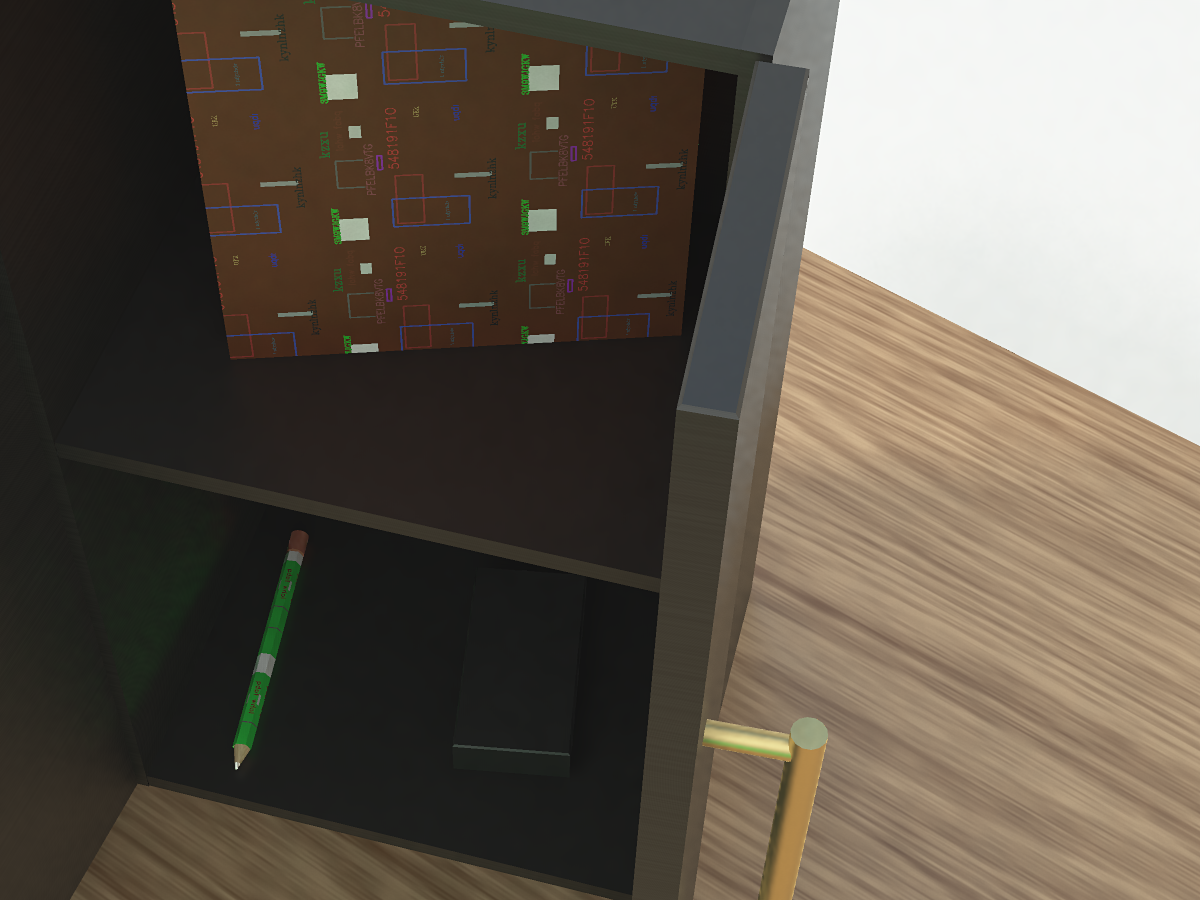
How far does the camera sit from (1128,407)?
2.009 meters

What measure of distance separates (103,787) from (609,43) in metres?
0.488

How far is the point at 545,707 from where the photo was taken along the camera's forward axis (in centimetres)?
94.5

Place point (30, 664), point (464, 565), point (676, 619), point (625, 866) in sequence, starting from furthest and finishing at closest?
point (464, 565)
point (625, 866)
point (30, 664)
point (676, 619)

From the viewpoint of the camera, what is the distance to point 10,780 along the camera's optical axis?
32.04 inches

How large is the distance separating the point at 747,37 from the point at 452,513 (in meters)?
0.253

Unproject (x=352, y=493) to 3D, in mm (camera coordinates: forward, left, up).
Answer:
(744, 87, -15)

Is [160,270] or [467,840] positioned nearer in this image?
[160,270]

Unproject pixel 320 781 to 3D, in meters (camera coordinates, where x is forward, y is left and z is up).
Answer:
(0.941, 0.125, -0.148)

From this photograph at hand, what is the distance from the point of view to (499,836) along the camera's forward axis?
927 mm

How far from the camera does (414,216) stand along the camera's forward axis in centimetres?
73.1

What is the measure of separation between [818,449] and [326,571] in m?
0.258

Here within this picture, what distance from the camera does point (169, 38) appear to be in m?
0.779

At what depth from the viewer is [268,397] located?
30.32 inches

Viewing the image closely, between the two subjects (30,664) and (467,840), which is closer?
(30,664)

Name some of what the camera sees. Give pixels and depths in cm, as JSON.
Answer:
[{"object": "pencil", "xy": [269, 646], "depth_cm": 97.5}]

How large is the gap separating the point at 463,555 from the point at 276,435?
272 mm

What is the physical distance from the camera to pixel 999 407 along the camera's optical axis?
1100 mm
